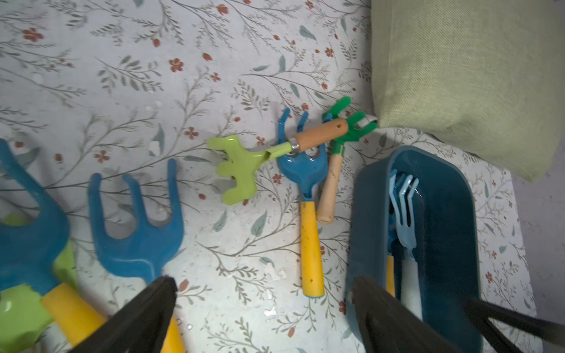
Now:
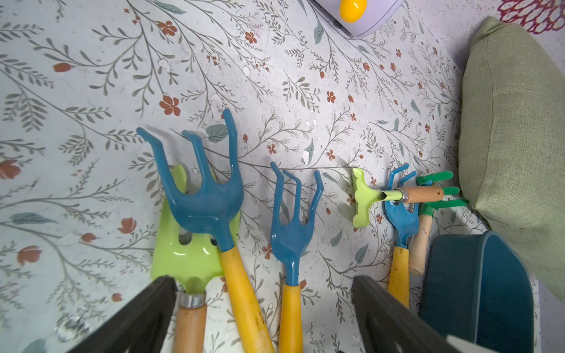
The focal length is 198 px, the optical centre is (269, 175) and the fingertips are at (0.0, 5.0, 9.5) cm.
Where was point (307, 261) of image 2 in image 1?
[184, 259]
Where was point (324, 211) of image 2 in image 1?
[196, 198]
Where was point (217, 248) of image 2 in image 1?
[38, 294]
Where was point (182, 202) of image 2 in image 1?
out of view
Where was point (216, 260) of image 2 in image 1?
[40, 306]
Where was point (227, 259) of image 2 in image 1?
[48, 302]
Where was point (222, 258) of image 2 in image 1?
[45, 302]
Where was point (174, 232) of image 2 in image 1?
out of view
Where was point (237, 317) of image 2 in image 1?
out of view
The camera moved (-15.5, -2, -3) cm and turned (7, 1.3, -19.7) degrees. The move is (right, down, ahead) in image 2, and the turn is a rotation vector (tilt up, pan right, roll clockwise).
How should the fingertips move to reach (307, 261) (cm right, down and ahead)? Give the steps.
Match in image 1: (184, 259)
Lens distortion: small
Without the rotation = (184, 259) rotated by (-7, -1.3, 19.7) degrees = (145, 252)
Shift in x = 145 − 307 = -162 px
Pixels from centre = 145 − 269 = -124 px
Depth = (focal length × move right − pixels from centre × move ahead) / shift = (198 × (-15.5) − (-124) × (-3)) / (-162) = (-3069 − 372) / (-162) = -3441 / (-162) = 21.2 cm
Right of the camera ≈ 4.2 cm
Down from the camera ≈ 8.6 cm
Offset = (right, down, depth) − fingertips = (4.2, 8.6, 21.2) − (0.0, 5.0, 9.5) = (4.2, 3.6, 11.7) cm
Between the fingers? no
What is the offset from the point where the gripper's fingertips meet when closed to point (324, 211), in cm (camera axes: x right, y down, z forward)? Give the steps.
Match in image 1: (196, 198)
Lens distortion: small
Without the rotation = (196, 198) rotated by (-7, -1.3, 19.7) degrees = (182, 195)
Shift in x = 182 − 324 = -142 px
Pixels from centre = 182 − 269 = -87 px
Depth = (focal length × move right − pixels from centre × move ahead) / shift = (198 × (-15.5) − (-87) × (-3)) / (-142) = (-3069 − 261) / (-142) = -3330 / (-142) = 23.5 cm
Right of the camera ≈ 6.6 cm
Down from the camera ≈ 4.0 cm
Offset = (right, down, depth) − fingertips = (6.6, 4.0, 23.5) − (0.0, 5.0, 9.5) = (6.6, -1.0, 14.0) cm
Between the fingers? no
